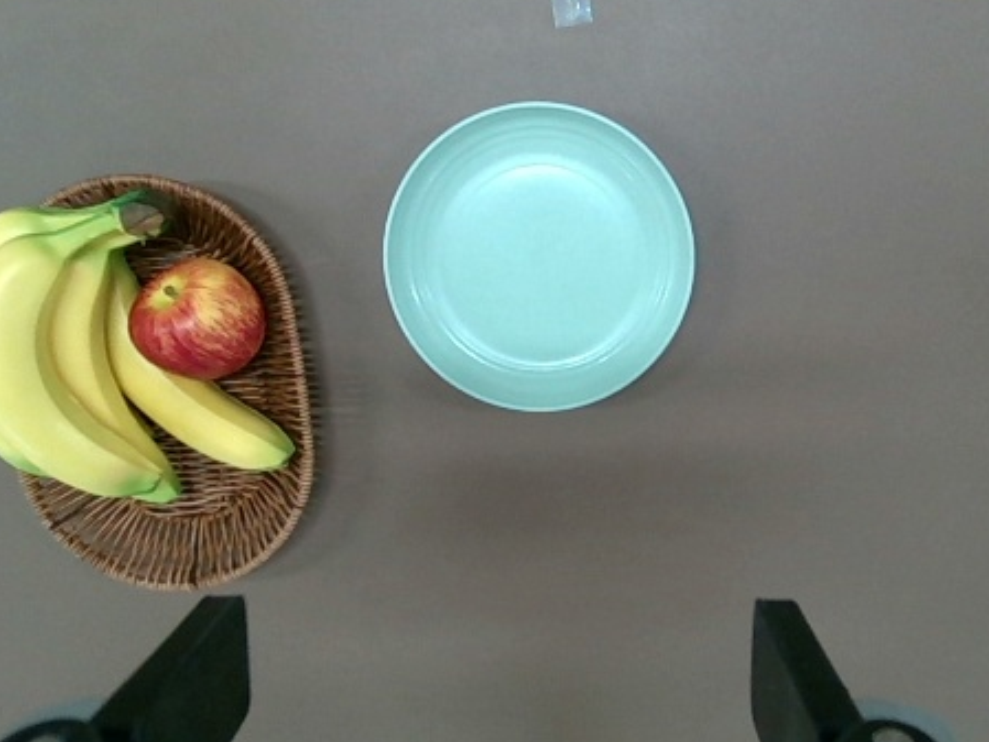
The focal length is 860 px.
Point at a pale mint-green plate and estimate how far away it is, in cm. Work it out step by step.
Position in the image: (538, 230)
Edges: (384, 256), (692, 256)
Size in the image = 692 - 384 = 308 px
True size ≈ 19.6 cm
Depth = focal length * true size / size in the image = 860 * 19.6 / 308 = 54.7 cm
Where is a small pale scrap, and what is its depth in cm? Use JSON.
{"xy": [573, 9], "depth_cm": 54.5}
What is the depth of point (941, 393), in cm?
57.0
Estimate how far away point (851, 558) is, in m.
0.59
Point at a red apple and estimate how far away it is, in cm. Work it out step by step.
Position in the image: (194, 318)
Edges: (141, 289), (258, 348)
Size in the image = sqrt((258 - 141)^2 + (348 - 289)^2) = 131 px
True size ≈ 7.8 cm
Depth = focal length * true size / size in the image = 860 * 7.8 / 131 = 51.2 cm
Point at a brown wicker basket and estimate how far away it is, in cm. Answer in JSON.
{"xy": [230, 516], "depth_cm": 59.1}
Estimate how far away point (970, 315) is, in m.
0.56
